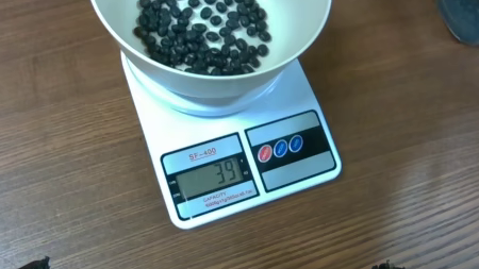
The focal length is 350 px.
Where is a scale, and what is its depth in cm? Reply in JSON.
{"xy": [244, 150], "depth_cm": 28.6}
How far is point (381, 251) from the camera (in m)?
0.30
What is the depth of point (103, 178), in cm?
28.9
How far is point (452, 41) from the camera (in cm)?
36.8
